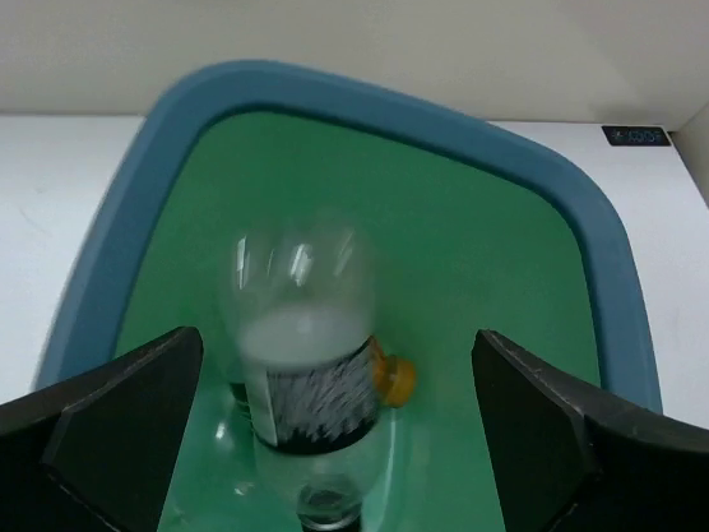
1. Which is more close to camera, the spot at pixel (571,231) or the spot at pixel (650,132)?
The spot at pixel (571,231)
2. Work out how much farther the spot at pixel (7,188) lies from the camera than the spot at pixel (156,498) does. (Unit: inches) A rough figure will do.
Approximately 13 inches
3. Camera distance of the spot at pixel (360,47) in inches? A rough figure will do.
Approximately 20 inches
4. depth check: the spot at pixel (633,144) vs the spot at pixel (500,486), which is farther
The spot at pixel (633,144)
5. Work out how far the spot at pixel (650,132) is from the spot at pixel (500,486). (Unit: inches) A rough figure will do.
Approximately 28 inches
